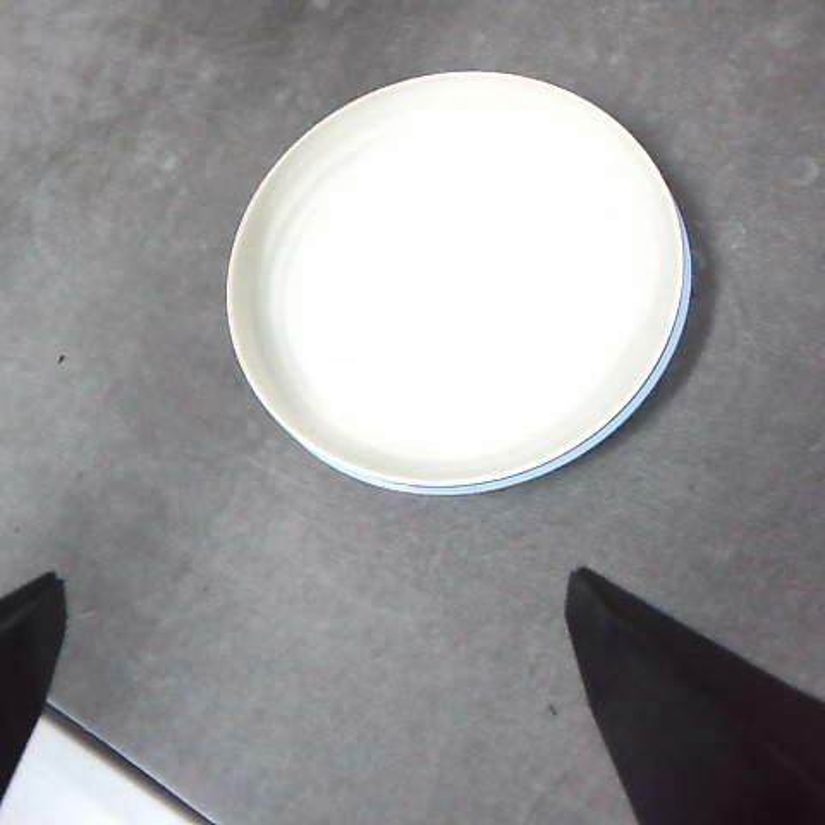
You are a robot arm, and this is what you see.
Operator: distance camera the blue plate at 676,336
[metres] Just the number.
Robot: 0.317
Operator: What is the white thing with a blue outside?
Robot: It is a shallow dish or plate.
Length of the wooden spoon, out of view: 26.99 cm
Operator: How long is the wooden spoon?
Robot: The wooden spoon is 26.99 cm long.
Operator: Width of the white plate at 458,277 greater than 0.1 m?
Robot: Yes
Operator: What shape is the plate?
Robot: Round, with a raised rim.
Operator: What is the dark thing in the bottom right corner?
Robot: It is one of the gripper's fingers.
